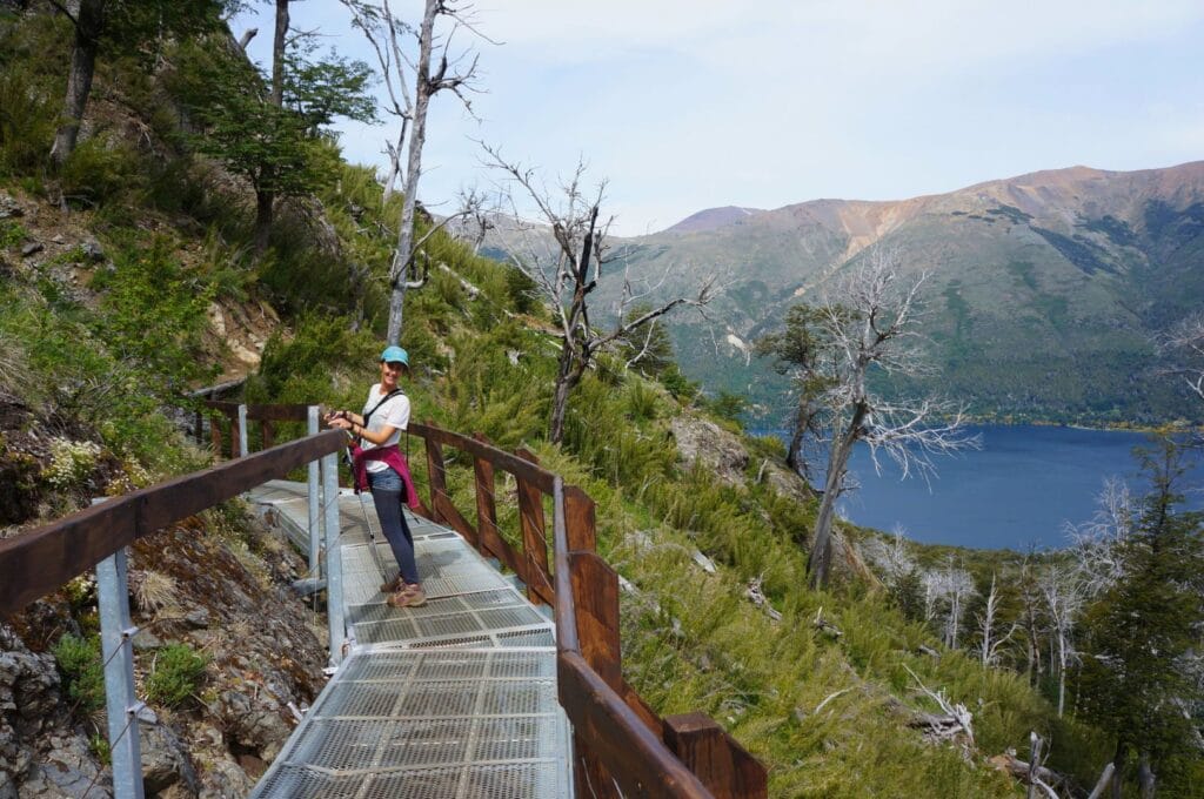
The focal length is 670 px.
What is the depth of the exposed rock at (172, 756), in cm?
240.6
